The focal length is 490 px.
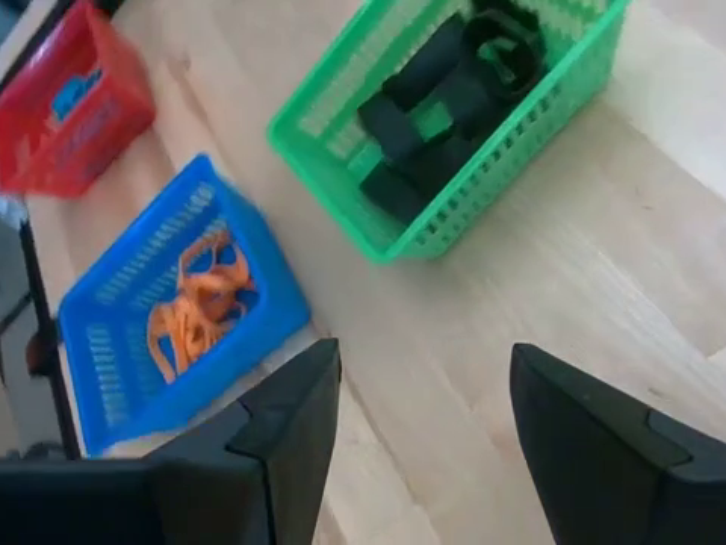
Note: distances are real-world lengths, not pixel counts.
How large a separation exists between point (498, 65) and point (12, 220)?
0.51m

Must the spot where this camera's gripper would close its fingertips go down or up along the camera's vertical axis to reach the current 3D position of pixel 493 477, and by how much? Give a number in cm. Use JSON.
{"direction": "down", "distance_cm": 7.4}

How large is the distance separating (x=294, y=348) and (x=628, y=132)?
210 millimetres

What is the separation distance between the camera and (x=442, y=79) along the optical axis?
24.5 cm

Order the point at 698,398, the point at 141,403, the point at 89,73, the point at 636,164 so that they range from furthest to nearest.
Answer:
the point at 89,73 → the point at 141,403 → the point at 636,164 → the point at 698,398

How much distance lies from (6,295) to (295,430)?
2.69 metres

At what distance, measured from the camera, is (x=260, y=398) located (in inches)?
2.94

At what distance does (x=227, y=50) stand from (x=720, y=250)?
1.195ft

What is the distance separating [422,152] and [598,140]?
0.08 meters

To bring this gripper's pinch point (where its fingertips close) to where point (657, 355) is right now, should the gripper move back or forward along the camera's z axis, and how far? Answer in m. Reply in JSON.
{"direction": "forward", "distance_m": 0.087}

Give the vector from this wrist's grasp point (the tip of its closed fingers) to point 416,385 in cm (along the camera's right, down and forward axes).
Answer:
(1.3, 3.8, 13.9)

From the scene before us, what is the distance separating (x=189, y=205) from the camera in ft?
1.01

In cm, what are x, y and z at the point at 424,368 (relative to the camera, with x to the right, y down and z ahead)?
(3.1, 4.9, 24.7)

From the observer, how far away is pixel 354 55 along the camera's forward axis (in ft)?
0.84

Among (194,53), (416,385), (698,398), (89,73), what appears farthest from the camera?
(89,73)

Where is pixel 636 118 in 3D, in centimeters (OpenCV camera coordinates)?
(12.6, -7.1, 22.0)

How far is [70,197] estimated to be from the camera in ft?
1.49

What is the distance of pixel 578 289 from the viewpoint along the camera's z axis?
0.712 feet

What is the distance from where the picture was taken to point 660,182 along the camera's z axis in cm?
20.8

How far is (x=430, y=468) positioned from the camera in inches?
9.23

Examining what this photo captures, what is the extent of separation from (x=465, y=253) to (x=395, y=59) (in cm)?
11.3

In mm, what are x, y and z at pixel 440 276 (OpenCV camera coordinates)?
(41, 2, 254)

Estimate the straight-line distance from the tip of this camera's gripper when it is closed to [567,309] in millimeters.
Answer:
134

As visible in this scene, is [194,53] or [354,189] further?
[194,53]

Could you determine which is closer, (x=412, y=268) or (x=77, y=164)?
(x=412, y=268)

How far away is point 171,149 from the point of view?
1.326 ft

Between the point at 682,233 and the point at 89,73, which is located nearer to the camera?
the point at 682,233
